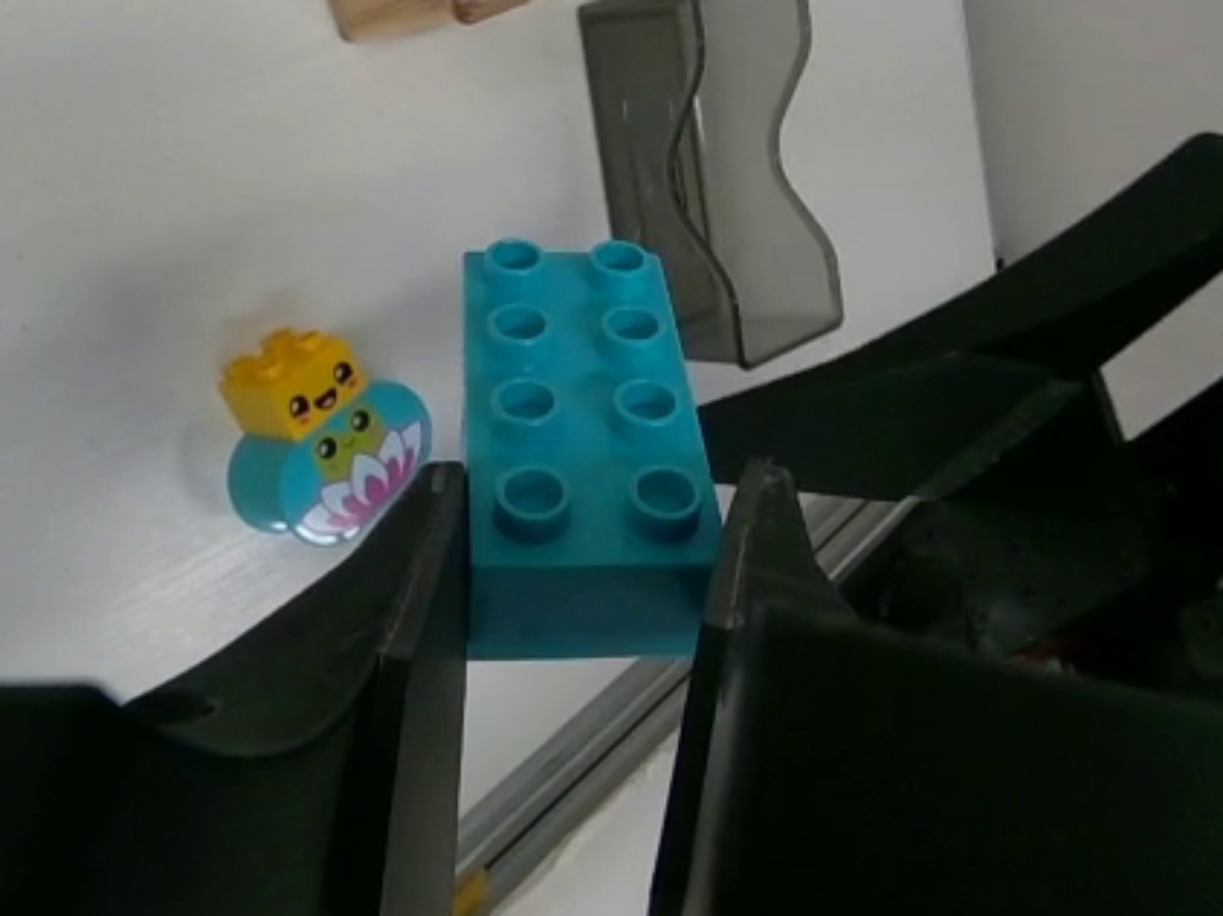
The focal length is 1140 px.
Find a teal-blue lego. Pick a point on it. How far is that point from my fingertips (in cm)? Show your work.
Where the fingertips would meet: at (536, 500), depth ≈ 14.9 cm
Teal-blue lego: at (592, 508), depth ≈ 13.8 cm
Forward = object depth − fingertip depth = 13.8 − 14.9 = -1.1 cm
Right of the fingertips ≈ 0.7 cm
Down from the fingertips ≈ 0.0 cm
Straight-line distance = √(forward² + right² + down²) = √((-1.1)² + 0.7² + 0.0²) = 1.3 cm
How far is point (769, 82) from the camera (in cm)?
50.8
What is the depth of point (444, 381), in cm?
43.1
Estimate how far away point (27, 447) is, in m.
0.321
